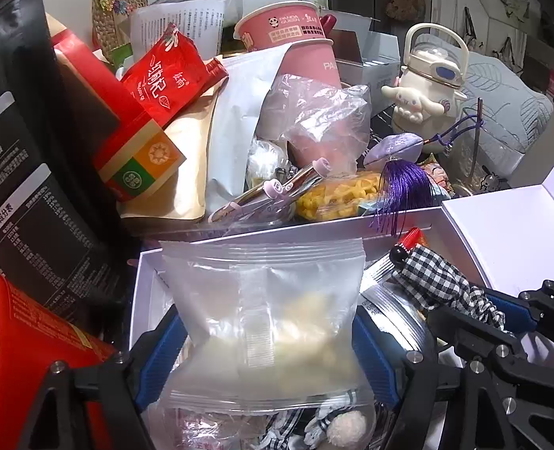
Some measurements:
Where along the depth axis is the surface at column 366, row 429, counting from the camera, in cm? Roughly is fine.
7

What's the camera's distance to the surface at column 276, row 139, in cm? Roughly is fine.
16

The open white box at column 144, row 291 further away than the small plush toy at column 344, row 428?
yep

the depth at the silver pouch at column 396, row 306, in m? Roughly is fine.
0.11

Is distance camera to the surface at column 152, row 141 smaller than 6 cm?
nope

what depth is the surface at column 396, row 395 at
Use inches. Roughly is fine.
2

